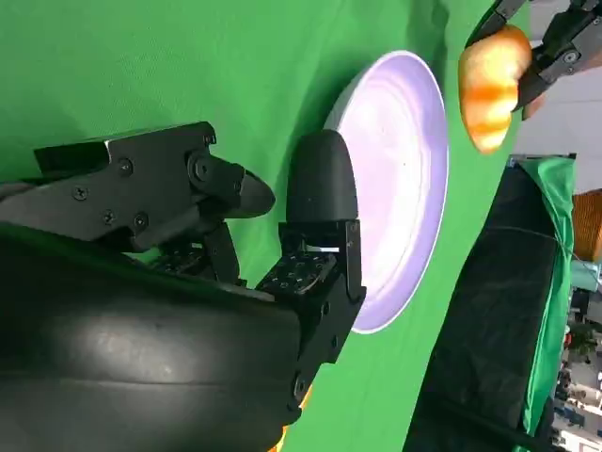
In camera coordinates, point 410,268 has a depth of 34.8cm.
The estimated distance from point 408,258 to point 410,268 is 1.1cm.
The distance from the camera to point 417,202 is 35.8cm.
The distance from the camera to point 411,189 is 35.0cm.
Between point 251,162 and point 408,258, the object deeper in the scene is point 408,258.
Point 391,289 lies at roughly 33.4cm from the camera.
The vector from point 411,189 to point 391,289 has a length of 9.6cm.
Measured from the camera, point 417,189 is 35.5cm away.
